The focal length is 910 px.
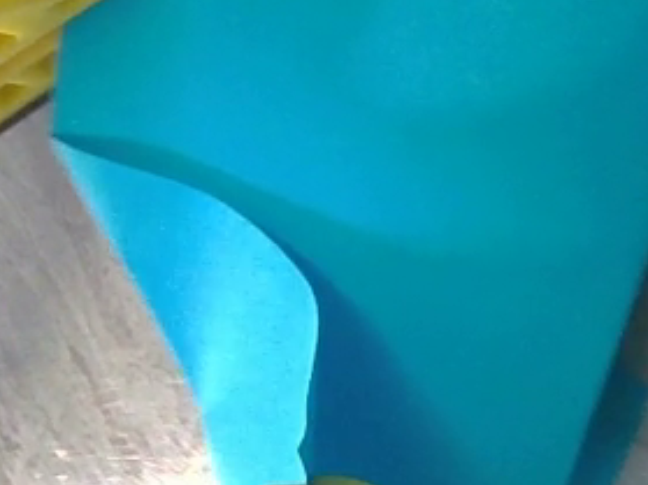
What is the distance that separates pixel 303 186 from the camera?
12.3cm

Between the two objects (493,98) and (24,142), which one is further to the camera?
(24,142)

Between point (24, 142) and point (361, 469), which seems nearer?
point (361, 469)

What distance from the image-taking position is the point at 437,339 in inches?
4.52

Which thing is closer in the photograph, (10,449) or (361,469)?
(361,469)

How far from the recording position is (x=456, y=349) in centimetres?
11.4

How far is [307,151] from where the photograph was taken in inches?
4.81

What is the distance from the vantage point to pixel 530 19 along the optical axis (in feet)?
0.33

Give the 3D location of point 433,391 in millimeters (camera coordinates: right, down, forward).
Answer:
(14, 19, 116)

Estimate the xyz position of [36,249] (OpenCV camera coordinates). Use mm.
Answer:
(-77, 2, 240)

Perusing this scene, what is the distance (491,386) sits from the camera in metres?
0.11

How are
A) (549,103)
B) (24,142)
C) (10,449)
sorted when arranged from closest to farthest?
(549,103), (24,142), (10,449)

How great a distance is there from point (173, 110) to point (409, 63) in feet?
0.13

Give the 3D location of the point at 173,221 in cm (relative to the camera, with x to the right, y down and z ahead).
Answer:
(-2.3, -0.3, 13.7)

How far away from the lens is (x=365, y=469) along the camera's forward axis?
0.12 m

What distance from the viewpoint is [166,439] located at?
0.20 m

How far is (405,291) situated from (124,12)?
6.1cm

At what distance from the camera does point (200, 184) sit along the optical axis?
0.437ft

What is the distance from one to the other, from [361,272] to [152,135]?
40 millimetres

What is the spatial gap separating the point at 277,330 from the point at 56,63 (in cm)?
5.6

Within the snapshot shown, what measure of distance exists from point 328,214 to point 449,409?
0.03 meters

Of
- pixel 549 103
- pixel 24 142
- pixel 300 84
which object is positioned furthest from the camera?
pixel 24 142

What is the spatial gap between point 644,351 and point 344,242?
3.9 cm
